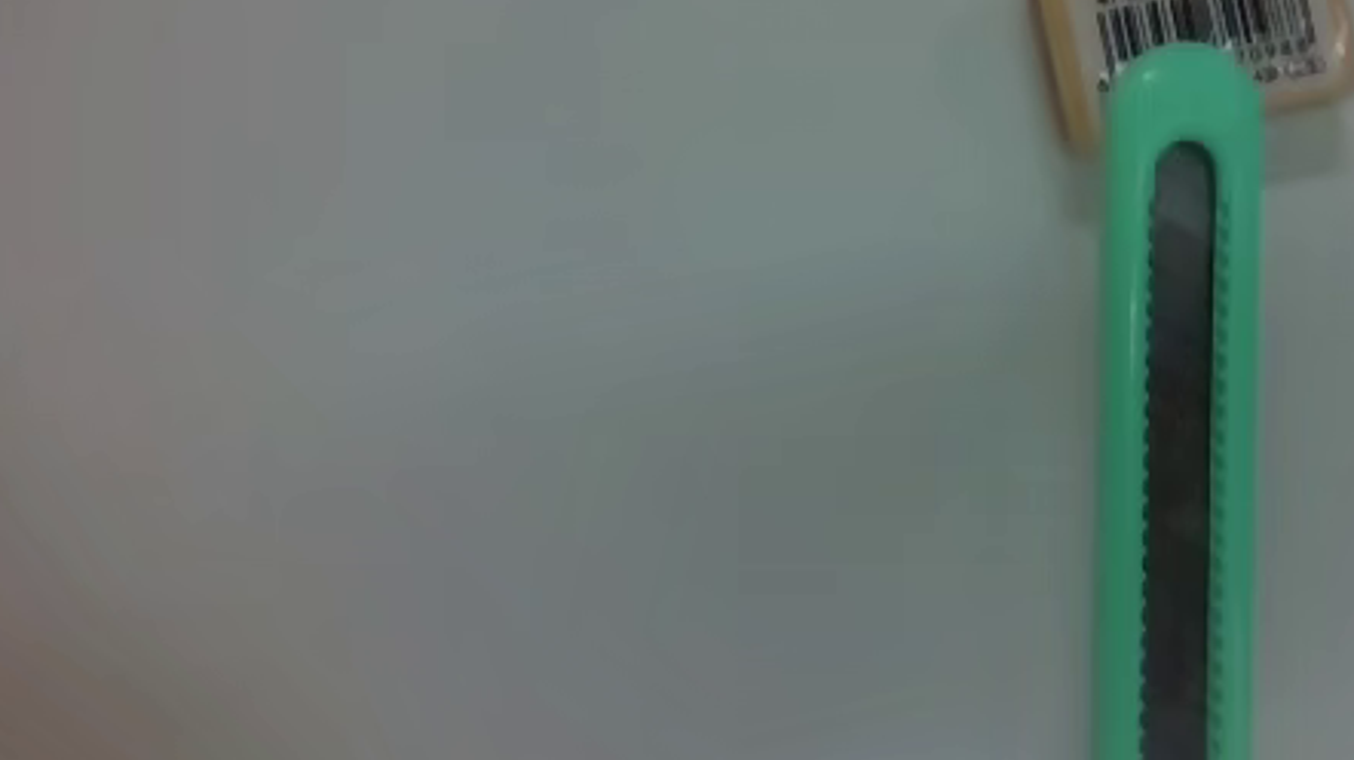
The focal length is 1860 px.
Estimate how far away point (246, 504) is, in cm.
22.5
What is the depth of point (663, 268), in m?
0.222
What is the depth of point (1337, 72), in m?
0.205
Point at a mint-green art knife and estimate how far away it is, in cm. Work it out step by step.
Pixel: (1183, 114)
Opposite edges: (1102, 484), (1252, 487)
Size in the image = √((1252 − 1102)² + (487 − 484)²) = 150 px
True size ≈ 1.7 cm
Depth = focal length × true size / size in the image = 1860 × 1.7 / 150 = 21.1 cm
